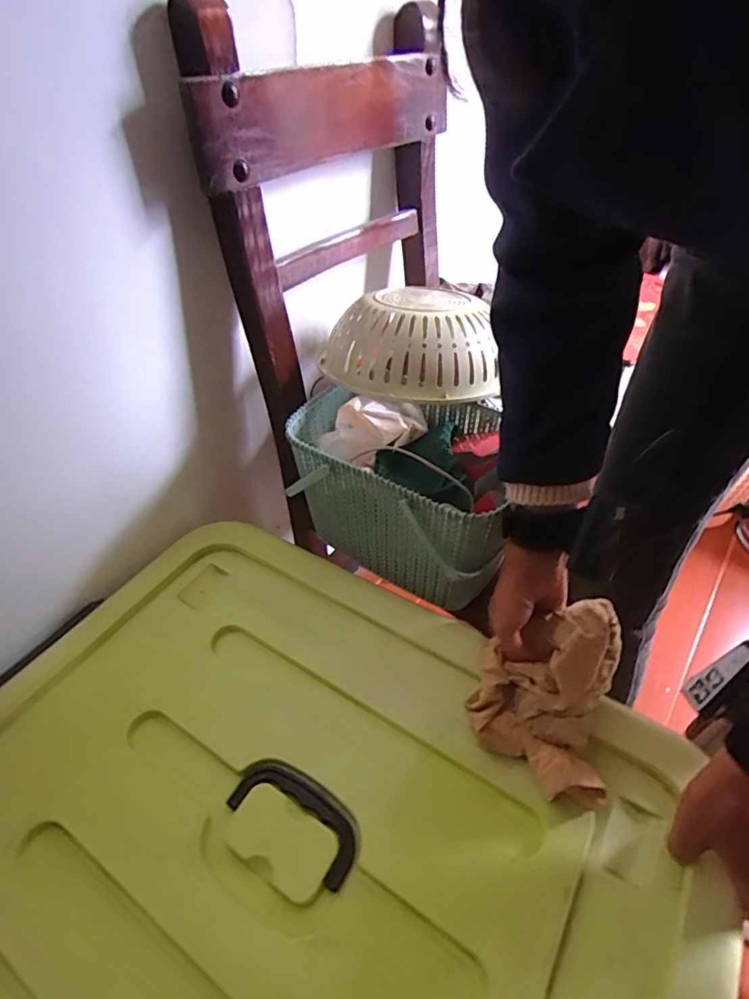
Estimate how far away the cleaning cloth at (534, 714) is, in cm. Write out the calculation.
Edges: (583, 600), (583, 805)
Actual size: about 18.5 cm
Size in the image = 805 - 600 = 205 px
Focal length: about 510 px
Depth = focal length * actual size / size in the image = 510 * 18.5 / 205 = 46.0 cm
